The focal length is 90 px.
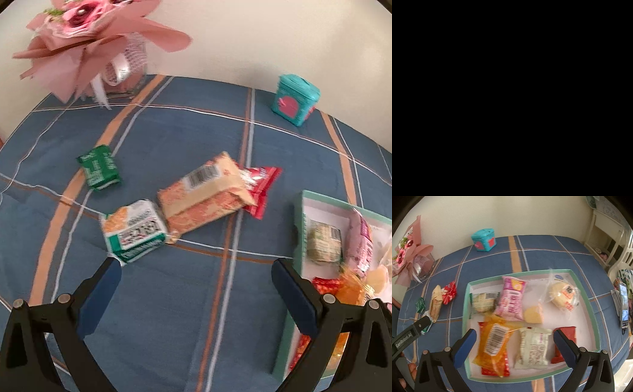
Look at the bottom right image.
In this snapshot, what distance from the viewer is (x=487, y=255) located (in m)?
0.305

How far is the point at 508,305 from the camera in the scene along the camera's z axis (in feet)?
0.560

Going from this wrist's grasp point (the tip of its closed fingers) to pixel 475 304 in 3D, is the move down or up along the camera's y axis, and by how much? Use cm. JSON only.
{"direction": "up", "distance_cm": 3.0}

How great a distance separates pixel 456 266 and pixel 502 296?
0.905 ft

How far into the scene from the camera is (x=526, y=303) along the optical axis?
21.0 centimetres

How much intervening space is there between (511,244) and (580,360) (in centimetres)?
41.4

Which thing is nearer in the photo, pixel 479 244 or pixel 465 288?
pixel 465 288

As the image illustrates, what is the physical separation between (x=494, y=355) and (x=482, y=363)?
0.097ft

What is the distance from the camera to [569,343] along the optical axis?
0.070m

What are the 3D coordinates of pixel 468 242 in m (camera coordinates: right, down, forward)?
(-0.239, -0.309, 0.366)

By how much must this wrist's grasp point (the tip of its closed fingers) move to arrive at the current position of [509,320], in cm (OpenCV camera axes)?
(-1.0, 0.0, 5.0)

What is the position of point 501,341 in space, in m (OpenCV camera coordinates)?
(-0.019, 0.058, 0.124)

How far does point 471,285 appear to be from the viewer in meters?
0.223

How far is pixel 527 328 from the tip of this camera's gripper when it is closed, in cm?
4.9

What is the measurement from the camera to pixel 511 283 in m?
0.190

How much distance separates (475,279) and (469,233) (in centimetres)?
29.9

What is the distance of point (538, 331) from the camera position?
162mm

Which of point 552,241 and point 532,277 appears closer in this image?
point 532,277

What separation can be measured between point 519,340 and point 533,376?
8.1cm

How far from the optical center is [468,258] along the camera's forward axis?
0.314 metres

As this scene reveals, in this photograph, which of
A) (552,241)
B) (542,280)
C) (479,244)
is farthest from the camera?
(552,241)

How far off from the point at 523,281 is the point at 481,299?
10.4 centimetres

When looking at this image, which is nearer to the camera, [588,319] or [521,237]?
[588,319]

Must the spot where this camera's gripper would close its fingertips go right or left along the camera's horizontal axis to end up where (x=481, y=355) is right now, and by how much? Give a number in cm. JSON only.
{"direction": "left", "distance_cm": 5.3}

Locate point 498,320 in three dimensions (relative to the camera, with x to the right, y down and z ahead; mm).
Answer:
(-27, 31, 153)

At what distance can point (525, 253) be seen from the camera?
0.291 meters

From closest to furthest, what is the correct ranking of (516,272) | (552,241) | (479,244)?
(516,272) → (479,244) → (552,241)
